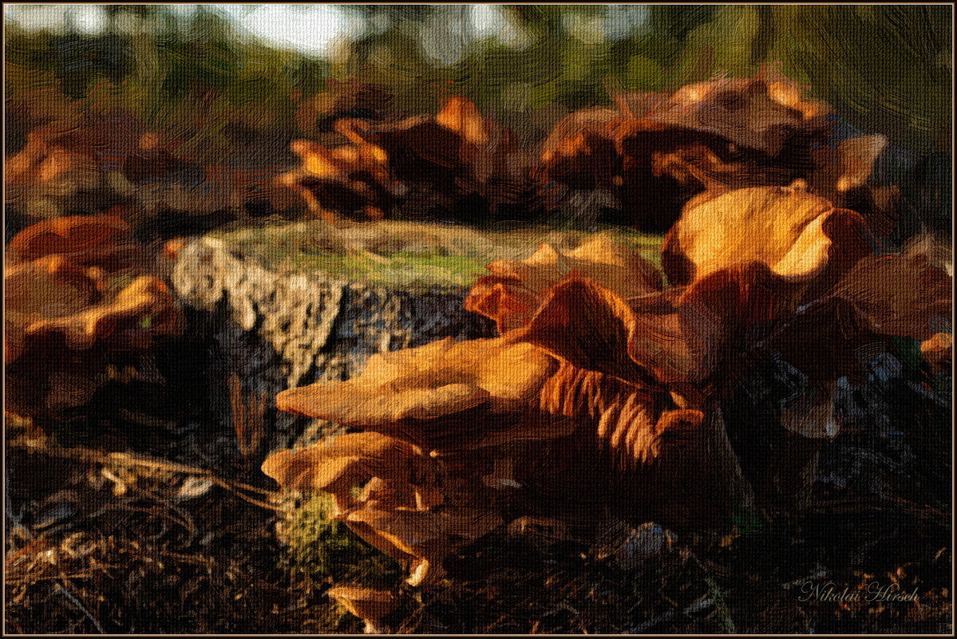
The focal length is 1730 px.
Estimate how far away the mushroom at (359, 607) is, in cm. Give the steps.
Edges: (328, 594), (399, 602)
Real size ≈ 2.5 cm
Size in pixels = √((399 - 328)² + (602 - 594)²) = 71 px
Distance from the camera = focal length · real size / size in pixels = 1730 · 2.5 / 71 = 60.9 cm
